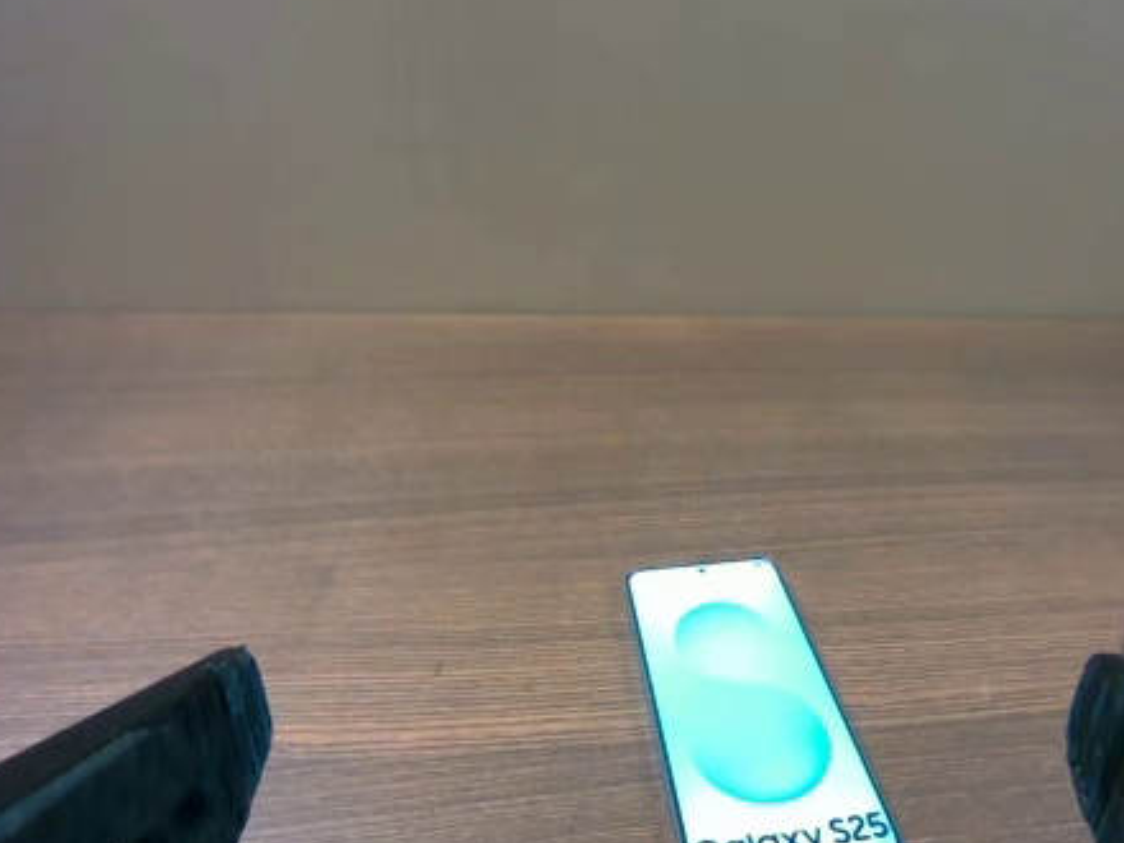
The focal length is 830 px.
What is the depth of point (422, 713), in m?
0.301
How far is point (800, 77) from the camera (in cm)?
56.1
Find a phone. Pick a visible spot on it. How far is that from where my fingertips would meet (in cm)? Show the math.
Where the fingertips would meet: pixel (672, 694), depth ≈ 9.5 cm
Phone: pixel (772, 785), depth ≈ 27.7 cm
Forward = object depth - fingertip depth = 27.7 - 9.5 = 18.2 cm
Right of the fingertips ≈ 3.2 cm
Down from the fingertips ≈ 9.5 cm
Straight-line distance = sqrt(forward^2 + right^2 + down^2) = sqrt(18.2^2 + 3.2^2 + 9.5^2) = 20.8 cm
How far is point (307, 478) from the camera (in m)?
0.421
